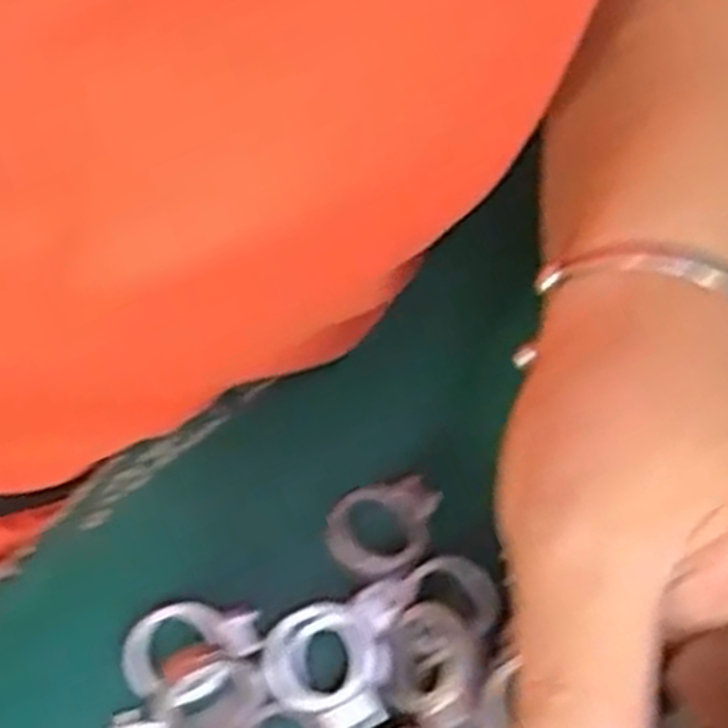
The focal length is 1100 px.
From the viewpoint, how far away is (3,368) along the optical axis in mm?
239

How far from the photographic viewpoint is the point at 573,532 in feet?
0.607

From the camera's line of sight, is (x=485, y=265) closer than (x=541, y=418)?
No

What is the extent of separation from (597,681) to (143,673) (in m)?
0.150

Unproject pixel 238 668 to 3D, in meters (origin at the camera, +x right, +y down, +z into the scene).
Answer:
(-0.033, 0.079, 0.289)

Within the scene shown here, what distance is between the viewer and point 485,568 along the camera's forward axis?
31.1 centimetres

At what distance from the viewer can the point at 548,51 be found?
0.224 meters

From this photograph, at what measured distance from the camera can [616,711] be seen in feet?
0.583

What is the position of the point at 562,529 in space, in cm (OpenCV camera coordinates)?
(3.3, 2.7, 18.7)

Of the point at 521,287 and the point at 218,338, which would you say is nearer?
the point at 218,338

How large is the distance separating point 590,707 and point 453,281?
0.185 metres

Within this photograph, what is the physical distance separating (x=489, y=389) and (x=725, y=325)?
121mm

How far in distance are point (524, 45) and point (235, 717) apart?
0.182 metres

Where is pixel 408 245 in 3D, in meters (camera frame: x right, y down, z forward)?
(0.010, -0.028, 0.260)

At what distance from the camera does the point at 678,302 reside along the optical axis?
21.8 cm

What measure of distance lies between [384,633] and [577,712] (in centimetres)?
12.2

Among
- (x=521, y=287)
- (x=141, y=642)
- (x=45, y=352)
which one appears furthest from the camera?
(x=521, y=287)

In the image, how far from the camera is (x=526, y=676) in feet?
0.609

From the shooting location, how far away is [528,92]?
0.230 metres

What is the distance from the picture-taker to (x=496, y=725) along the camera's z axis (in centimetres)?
27.7

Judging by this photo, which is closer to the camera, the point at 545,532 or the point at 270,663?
the point at 545,532

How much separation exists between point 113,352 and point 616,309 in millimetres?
112

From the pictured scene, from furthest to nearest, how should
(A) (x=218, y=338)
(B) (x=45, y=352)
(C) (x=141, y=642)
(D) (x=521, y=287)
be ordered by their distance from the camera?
(D) (x=521, y=287)
(C) (x=141, y=642)
(A) (x=218, y=338)
(B) (x=45, y=352)
